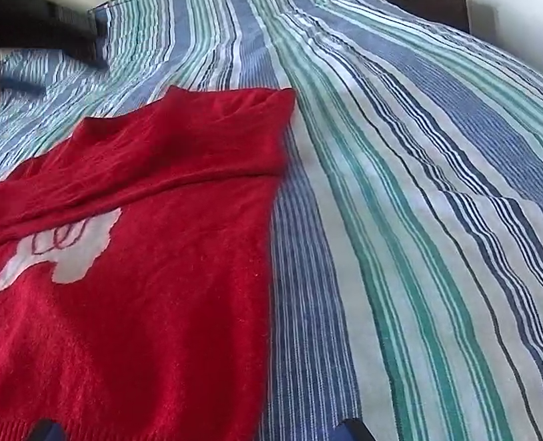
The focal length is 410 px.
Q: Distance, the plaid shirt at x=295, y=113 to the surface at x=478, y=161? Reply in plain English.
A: I can't see the plaid shirt here.
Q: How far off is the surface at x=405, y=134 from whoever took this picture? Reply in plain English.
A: The depth of the surface at x=405, y=134 is 34.8 cm.
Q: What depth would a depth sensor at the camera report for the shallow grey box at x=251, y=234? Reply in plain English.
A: No shallow grey box in view, so I can't say.
